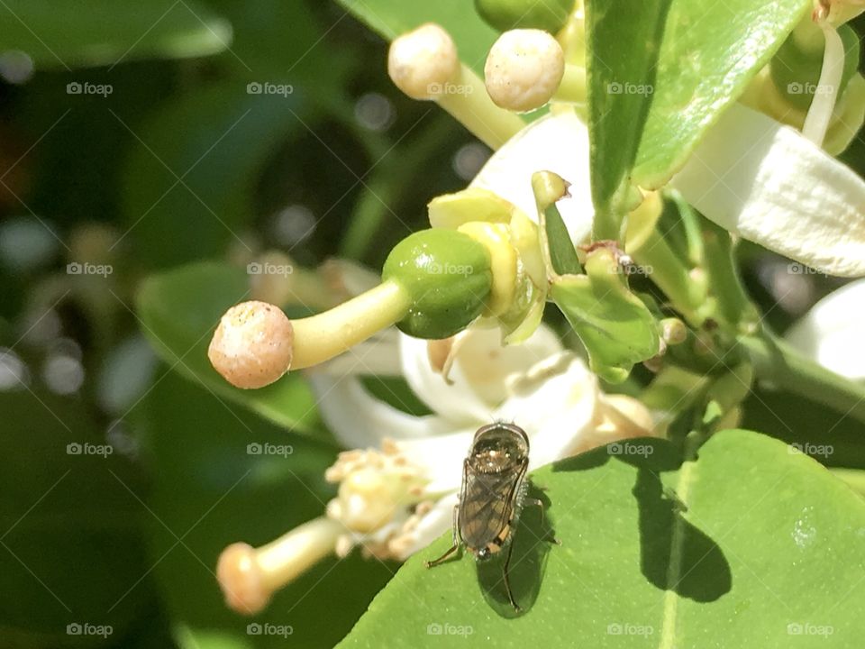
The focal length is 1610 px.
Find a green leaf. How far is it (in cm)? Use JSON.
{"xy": [191, 333], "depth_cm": 10.1}
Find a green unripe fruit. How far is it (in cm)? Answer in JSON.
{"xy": [440, 281], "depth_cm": 6.7}
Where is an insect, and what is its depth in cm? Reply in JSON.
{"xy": [491, 496], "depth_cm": 8.2}
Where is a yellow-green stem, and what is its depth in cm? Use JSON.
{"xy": [347, 324], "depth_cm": 6.7}
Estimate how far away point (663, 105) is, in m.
0.067
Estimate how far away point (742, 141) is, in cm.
7.0
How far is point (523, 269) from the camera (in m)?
0.070
